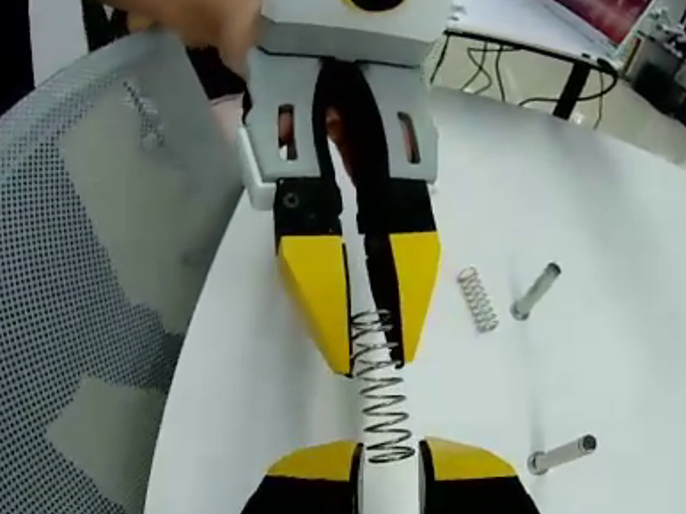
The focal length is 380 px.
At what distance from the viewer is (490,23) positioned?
35.5 centimetres

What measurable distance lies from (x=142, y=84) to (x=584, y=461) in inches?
16.50

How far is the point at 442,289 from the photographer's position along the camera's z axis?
281mm

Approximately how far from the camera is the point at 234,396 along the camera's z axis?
217 millimetres

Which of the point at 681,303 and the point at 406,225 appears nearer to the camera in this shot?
the point at 406,225

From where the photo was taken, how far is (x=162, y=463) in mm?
183

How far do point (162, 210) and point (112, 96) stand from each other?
9.6cm

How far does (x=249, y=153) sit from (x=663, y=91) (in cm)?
547.0

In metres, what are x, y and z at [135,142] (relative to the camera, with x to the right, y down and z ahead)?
(-0.152, -0.084, 0.236)

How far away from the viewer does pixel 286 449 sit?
0.651 ft

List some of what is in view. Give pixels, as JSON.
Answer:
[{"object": "grey mesh chair", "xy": [29, 305]}]

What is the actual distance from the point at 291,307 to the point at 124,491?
187 mm

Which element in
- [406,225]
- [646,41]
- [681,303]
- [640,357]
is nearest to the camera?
[406,225]

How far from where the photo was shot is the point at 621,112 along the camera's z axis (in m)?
2.822

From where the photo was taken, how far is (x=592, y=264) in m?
0.312

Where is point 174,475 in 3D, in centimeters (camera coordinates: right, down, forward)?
(-10.4, 12.7, 17.9)

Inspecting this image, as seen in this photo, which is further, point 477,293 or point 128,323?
point 477,293

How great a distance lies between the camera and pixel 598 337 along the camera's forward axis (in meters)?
0.259
